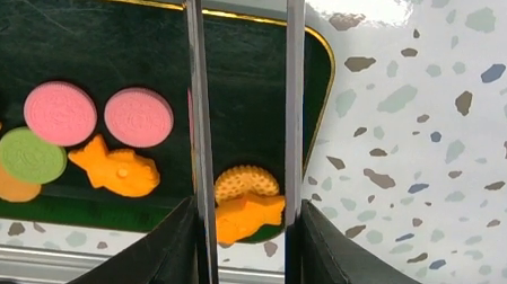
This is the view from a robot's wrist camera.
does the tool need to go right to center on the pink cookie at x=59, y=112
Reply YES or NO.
NO.

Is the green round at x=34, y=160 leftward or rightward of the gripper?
Left.

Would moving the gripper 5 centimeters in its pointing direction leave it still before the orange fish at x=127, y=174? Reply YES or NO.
YES.

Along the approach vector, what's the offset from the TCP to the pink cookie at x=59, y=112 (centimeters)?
12.1 centimeters.

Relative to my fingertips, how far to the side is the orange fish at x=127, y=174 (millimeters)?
Left 87 millimeters.

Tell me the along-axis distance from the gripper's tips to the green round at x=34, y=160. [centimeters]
11.1 centimeters.

